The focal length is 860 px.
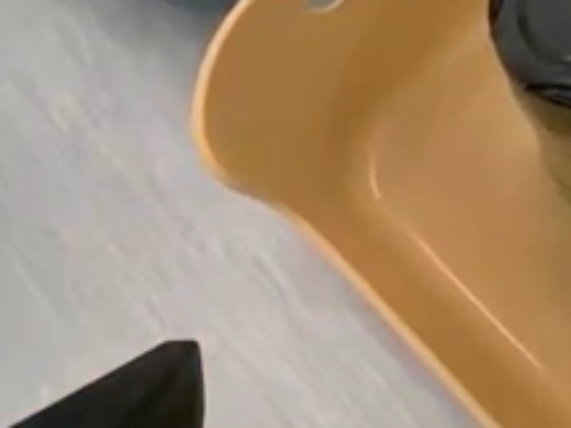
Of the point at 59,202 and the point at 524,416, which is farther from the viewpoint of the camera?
the point at 59,202

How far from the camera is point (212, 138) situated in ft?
0.72

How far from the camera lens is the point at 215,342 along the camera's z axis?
0.961 feet

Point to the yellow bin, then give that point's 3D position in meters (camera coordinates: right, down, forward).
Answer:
(405, 254), at (0.037, 0.013, 0.262)

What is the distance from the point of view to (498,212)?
25.7 centimetres

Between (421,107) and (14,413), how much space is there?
0.596 feet

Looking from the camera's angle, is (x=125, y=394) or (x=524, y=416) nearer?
(x=125, y=394)

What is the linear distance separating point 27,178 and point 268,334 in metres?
0.12

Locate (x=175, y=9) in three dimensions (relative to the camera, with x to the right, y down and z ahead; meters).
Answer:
(-0.039, -0.075, 0.324)

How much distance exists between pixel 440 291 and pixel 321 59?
0.252 ft

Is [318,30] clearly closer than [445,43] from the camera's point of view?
Yes

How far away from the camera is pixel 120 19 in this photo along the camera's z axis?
332mm

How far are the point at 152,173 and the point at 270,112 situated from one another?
8.7 cm

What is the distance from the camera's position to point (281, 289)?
0.29 metres

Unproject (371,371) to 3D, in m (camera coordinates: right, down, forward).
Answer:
(0.028, 0.050, 0.270)

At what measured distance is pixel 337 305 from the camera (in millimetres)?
278

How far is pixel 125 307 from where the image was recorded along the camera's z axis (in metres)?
0.31

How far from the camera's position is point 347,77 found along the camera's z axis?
0.26m
